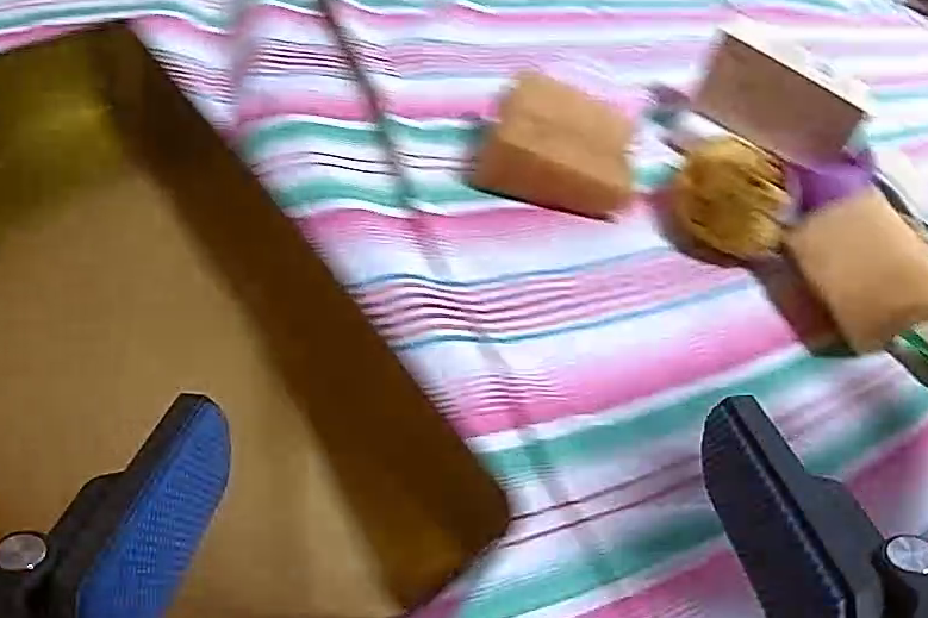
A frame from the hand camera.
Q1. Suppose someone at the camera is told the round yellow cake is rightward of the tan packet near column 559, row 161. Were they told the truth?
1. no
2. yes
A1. 2. yes

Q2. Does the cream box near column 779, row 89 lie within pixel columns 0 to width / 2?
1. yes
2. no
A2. 2. no

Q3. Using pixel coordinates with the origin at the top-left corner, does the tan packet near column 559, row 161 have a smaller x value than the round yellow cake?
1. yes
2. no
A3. 1. yes

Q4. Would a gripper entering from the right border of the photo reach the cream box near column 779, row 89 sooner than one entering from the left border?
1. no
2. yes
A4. 2. yes

